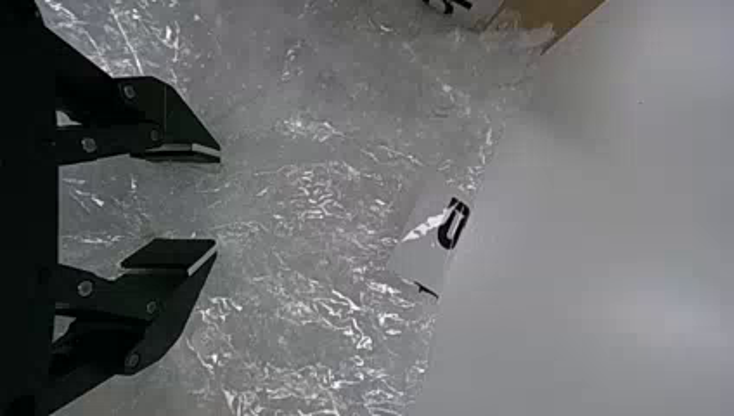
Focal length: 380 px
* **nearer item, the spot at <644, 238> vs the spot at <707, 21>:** the spot at <644, 238>
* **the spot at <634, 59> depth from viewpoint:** 0.302 m
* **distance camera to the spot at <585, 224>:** 0.259 m
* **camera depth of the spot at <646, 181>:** 0.274 m
